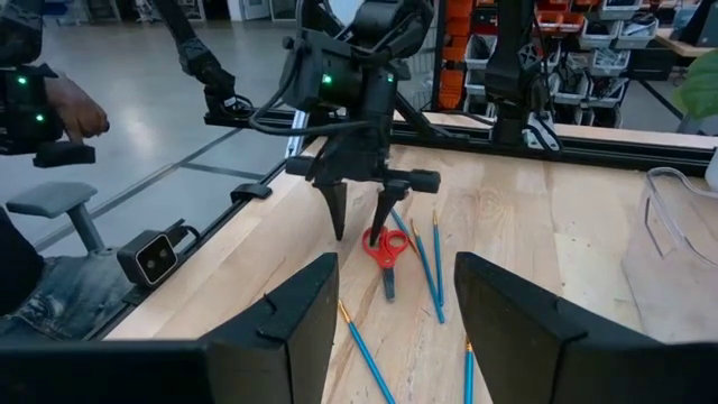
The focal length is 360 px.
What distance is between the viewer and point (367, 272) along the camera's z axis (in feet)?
1.346

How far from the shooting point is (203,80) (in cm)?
74.1

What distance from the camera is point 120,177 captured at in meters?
2.464

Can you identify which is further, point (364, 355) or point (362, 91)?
point (362, 91)

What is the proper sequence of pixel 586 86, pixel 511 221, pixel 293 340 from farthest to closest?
pixel 586 86, pixel 511 221, pixel 293 340

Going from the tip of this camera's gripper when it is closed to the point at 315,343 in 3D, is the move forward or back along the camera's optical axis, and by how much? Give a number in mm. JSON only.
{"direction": "back", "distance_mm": 33}

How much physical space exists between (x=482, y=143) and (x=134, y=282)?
0.565 m

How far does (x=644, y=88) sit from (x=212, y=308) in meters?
4.577

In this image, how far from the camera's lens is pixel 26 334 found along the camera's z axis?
1.770ft

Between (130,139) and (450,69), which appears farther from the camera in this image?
(130,139)

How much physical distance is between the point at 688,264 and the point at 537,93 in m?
0.377

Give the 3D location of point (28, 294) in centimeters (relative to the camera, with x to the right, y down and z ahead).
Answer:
(-54.4, 14.9, 58.6)

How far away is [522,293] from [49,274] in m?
0.812

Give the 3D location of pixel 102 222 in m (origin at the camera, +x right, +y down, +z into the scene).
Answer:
(-1.450, 0.108, 2.012)

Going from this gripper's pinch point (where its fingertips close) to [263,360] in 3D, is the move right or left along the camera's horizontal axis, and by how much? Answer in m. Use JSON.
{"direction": "left", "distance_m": 0.024}

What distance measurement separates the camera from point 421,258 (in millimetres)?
424

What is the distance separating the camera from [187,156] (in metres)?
2.696

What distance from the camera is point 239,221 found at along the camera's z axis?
502 mm

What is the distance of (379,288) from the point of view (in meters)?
0.389

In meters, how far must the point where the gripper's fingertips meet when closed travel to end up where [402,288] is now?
0.289

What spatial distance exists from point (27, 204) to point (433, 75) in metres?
2.442

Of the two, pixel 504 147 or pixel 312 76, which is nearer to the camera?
pixel 312 76

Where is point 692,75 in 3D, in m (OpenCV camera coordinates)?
(0.439, -0.169, 0.473)

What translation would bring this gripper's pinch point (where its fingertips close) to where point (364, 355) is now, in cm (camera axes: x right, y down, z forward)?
(-0.7, 11.6, 21.1)

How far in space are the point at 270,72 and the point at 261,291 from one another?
156.06 inches

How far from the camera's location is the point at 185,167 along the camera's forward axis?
100.12 inches

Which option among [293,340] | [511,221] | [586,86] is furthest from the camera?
[586,86]
